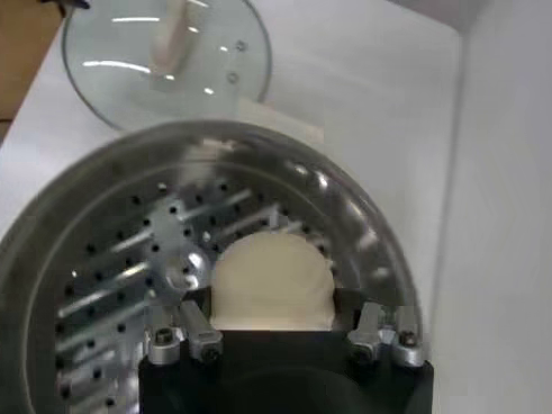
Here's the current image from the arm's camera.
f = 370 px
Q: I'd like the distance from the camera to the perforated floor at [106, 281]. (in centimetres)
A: About 28.8 cm
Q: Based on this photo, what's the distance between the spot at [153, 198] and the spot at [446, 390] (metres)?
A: About 0.416 m
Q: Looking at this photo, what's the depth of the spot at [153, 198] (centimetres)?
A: About 30.9 cm
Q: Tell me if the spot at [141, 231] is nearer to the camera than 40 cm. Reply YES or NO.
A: YES
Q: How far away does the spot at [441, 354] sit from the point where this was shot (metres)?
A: About 0.482 m
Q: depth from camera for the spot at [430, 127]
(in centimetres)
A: About 57.9 cm
